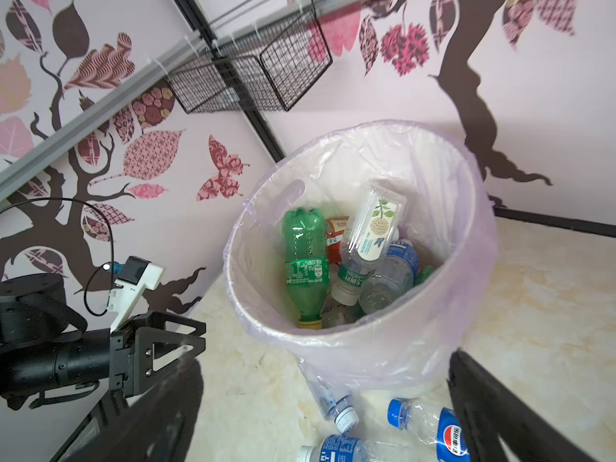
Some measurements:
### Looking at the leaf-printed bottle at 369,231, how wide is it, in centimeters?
It measures about 6.2 cm.

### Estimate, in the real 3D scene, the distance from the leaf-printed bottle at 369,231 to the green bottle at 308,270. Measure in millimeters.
Straight line: 94 mm.

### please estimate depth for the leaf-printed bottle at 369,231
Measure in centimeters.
34.0 cm or so.

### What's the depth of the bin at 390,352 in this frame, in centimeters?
Roughly 18.9 cm from the viewpoint.

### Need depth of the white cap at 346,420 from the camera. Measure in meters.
Estimated at 0.371 m.

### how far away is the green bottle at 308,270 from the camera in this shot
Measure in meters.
Roughly 0.340 m.

